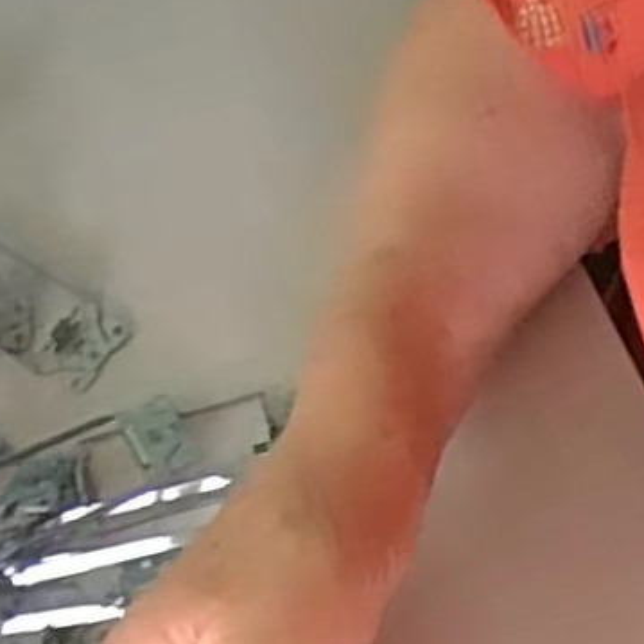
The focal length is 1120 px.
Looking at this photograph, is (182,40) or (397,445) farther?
(182,40)

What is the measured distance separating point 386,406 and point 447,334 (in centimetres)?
4.3

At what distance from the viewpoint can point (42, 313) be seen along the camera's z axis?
0.443 m

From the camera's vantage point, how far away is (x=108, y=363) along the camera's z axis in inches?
17.12

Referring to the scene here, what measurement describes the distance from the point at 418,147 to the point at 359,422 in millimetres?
105

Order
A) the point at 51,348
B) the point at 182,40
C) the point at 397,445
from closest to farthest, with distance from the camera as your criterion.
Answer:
the point at 397,445
the point at 51,348
the point at 182,40

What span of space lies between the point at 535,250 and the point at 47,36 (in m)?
0.330

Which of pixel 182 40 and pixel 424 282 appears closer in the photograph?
pixel 424 282

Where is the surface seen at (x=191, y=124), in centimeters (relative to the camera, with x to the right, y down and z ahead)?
(-7.9, -12.0, 68.1)

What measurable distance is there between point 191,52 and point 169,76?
19 millimetres

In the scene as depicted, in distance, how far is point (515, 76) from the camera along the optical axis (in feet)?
1.266

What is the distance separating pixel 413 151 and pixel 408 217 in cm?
2.4

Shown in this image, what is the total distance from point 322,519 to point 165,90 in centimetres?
41.3

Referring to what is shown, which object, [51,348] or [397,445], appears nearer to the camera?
[397,445]

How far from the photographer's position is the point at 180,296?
0.457 metres

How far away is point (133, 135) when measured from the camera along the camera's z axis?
0.674 m

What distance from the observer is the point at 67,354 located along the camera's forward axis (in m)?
0.434

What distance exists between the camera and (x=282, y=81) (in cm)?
68.2

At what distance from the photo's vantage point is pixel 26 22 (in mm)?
585

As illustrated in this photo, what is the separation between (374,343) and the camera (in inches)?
13.00

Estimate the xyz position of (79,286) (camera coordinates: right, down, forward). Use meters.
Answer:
(-0.096, -0.015, 0.451)

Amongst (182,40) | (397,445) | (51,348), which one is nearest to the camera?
(397,445)

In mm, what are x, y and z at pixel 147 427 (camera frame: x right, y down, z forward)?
(-62, 38, 409)
